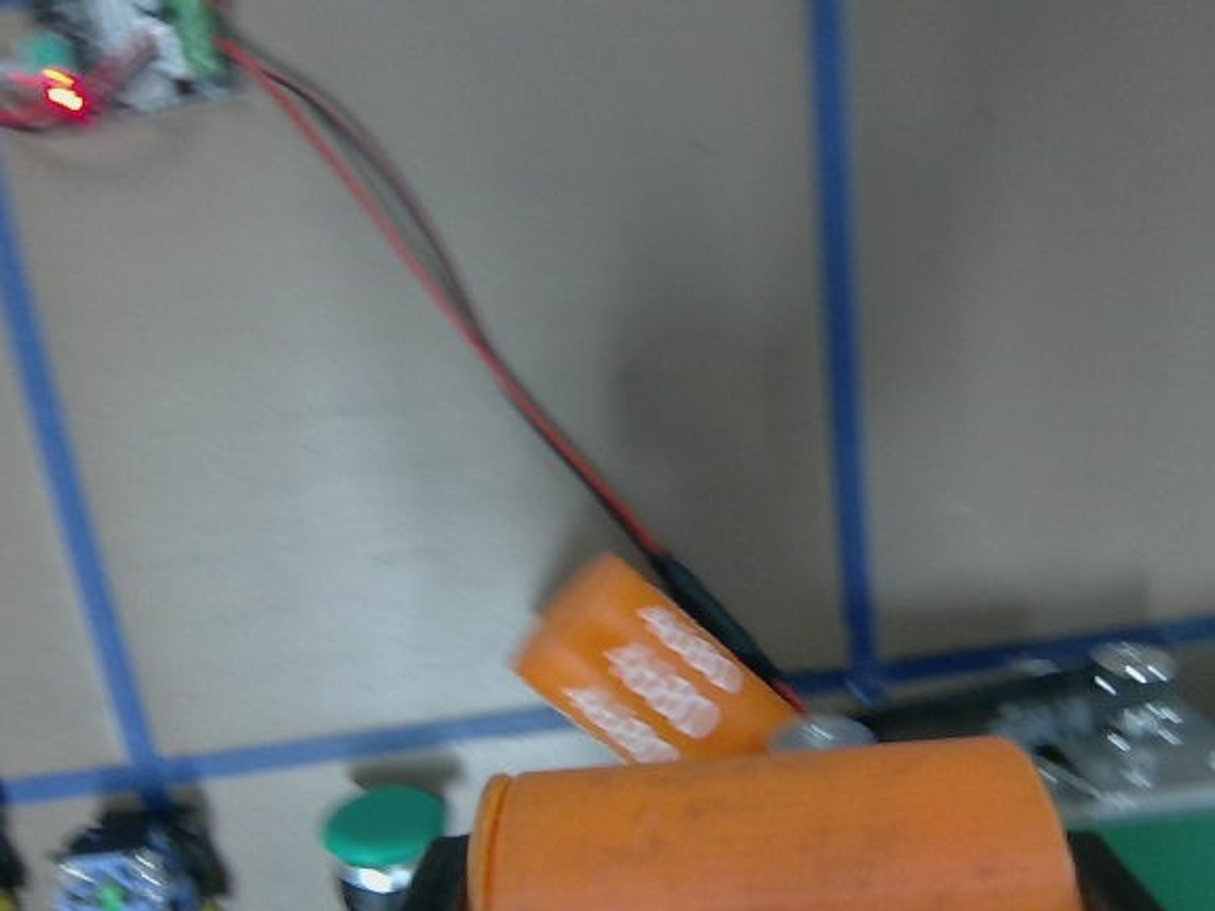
- If you read the photo like a line of English text, does the plain orange cylinder located at [894, 878] come after or before the middle?
= after
- If a depth map placed the plain orange cylinder located at [894, 878] at the distance where the green button located at [387, 825] really is, would the mapped distance for the plain orange cylinder located at [894, 878] be too low or too high?
= too high
- After a horizontal flip of the image, would the green button located at [387, 825] sit on the right side of the plain orange cylinder located at [894, 878]?
= yes
- Assuming identical actual sizes, which would cover more pixels: the green button located at [387, 825] or the plain orange cylinder located at [894, 878]?
= the plain orange cylinder
- On a centred gripper, which side is a bumper pad against the green button located at [387, 825] least needed, right or left?
= right
